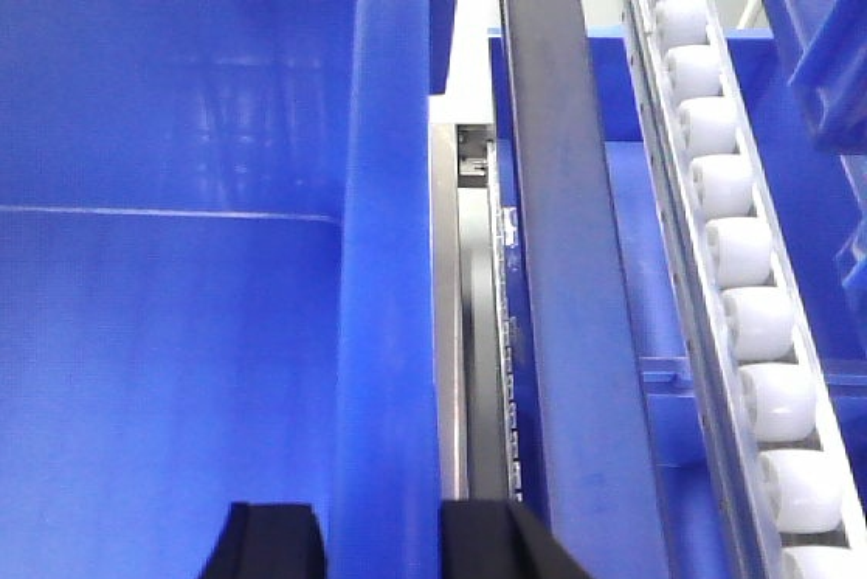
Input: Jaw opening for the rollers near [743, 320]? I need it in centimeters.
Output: 2.5 centimeters
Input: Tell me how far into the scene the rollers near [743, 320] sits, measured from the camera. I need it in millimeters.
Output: 307 millimeters
